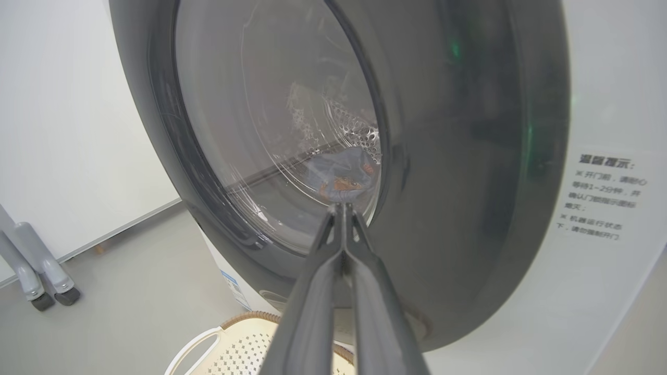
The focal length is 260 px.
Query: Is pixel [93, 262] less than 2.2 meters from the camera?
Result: Yes
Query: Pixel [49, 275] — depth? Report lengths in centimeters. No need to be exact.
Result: 78 centimeters
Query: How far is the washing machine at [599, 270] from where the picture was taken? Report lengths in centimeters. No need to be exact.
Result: 16 centimeters
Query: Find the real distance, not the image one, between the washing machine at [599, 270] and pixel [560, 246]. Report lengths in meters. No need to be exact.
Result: 0.03 meters
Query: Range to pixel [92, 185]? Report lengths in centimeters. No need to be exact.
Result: 87 centimeters
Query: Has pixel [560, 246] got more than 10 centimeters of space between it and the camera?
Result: Yes
